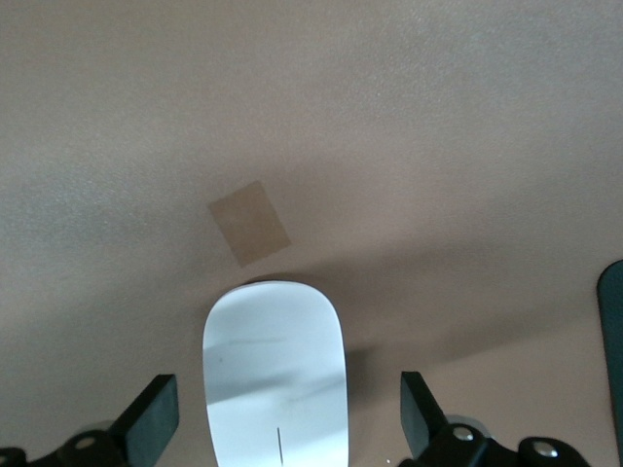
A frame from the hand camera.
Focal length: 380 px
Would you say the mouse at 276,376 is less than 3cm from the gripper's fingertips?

Yes.

